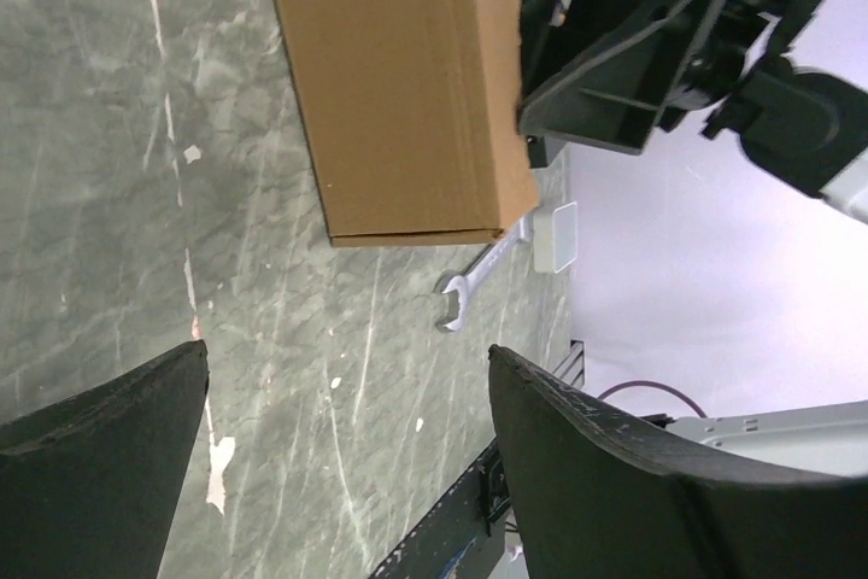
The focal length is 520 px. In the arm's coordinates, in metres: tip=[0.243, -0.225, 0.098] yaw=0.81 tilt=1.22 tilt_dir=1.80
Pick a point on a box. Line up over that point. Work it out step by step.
Box: pixel (405, 65)
Where the gripper would land: (161, 337)
Error right in the picture ~ 0.068 m
Error up in the picture ~ 0.114 m
Picture right, in the arm's axes = (cos(yaw), sin(yaw)) = (cos(0.81), sin(0.81)) = (0.689, 0.724)
Picture up, in the arm's axes = (-sin(yaw), cos(yaw)) = (-0.724, 0.689)
Move = error right * picture right + error up * picture up = 0.068 * (0.689, 0.724) + 0.114 * (-0.724, 0.689) = (-0.036, 0.128) m
Goal = tip + move = (0.243, -0.225) + (-0.036, 0.128) = (0.207, -0.097) m
Length of the move = sqrt((-0.036)**2 + 0.128**2) = 0.133 m
Lined up before the move (within 0.02 m)? 0.133 >= 0.02, so no
